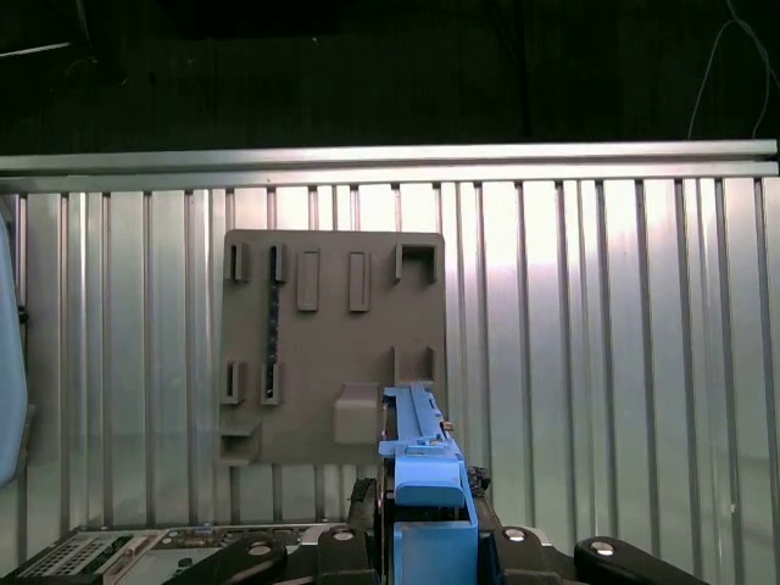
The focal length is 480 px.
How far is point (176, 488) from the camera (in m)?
0.447
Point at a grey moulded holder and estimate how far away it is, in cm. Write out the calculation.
Pixel: (334, 313)
Endpoints: (332, 233), (332, 462)
Span in pixels = 462 - 233 = 229 px
Physical span: about 21.2 cm
Distance from the camera = focal length * physical span / span in pixels = 480 * 21.2 / 229 = 44.4 cm
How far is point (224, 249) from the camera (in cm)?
43.9
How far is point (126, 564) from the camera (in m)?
0.371
